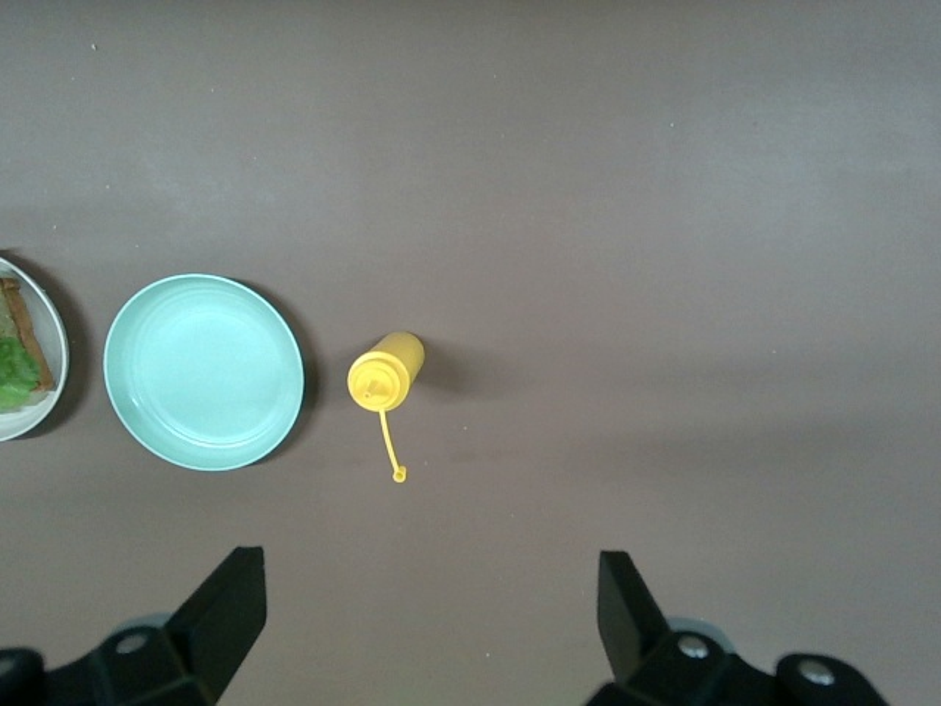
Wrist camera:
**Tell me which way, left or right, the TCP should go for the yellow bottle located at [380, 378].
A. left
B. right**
A

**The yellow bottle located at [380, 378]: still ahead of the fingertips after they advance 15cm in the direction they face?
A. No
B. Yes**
B

